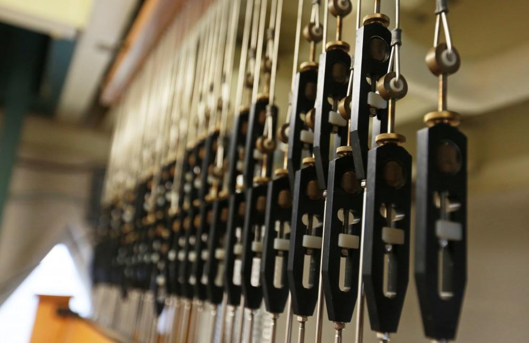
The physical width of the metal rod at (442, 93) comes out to 0.5 centimetres.
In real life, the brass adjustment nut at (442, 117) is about 2.0 centimetres long.
